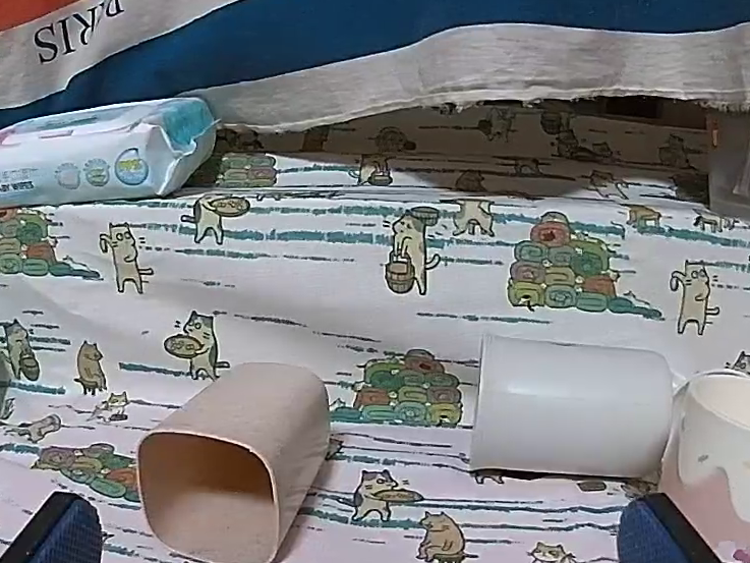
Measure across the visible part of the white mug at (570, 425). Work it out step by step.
True size ≈ 7.2 cm
Opposite edges: (566, 474), (579, 345)
Apparent size = √((579 - 566)² + (474 - 345)²) = 130 px
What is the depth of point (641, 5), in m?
0.353
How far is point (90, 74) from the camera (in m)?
0.473
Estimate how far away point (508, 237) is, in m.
0.383
